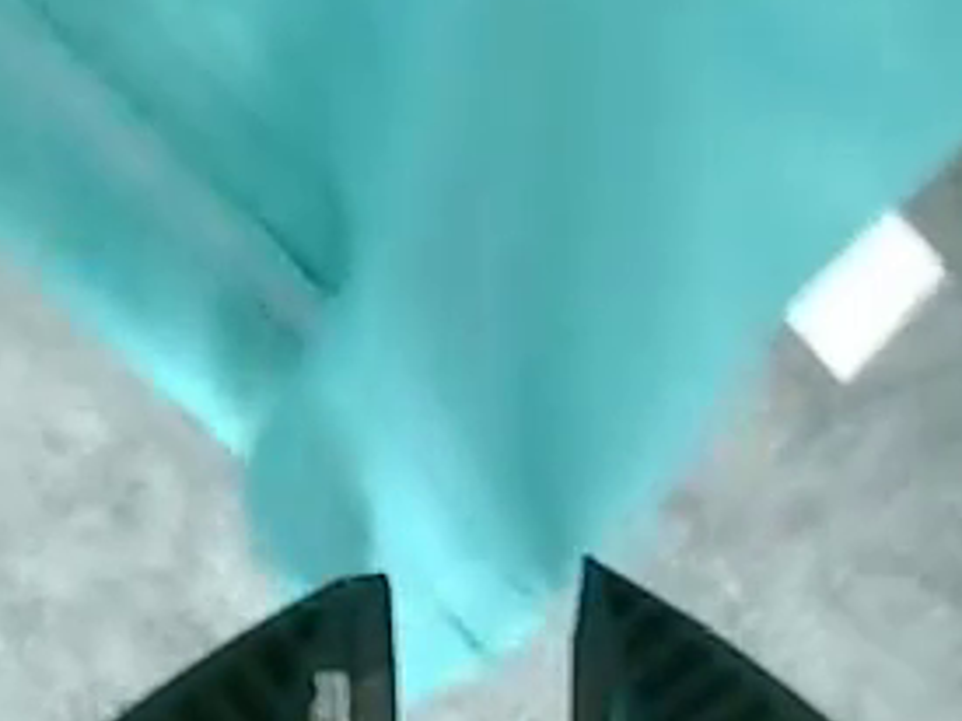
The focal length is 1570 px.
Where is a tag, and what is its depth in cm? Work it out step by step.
Location: (872, 292)
Edge pixels: (813, 350), (924, 238)
Size in the image = √((924 − 813)² + (350 − 238)²) = 158 px
True size ≈ 1.6 cm
Depth = focal length × true size / size in the image = 1570 × 1.6 / 158 = 15.9 cm
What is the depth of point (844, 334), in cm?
16.1
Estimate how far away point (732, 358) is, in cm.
15.8
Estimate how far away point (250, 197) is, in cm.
14.4
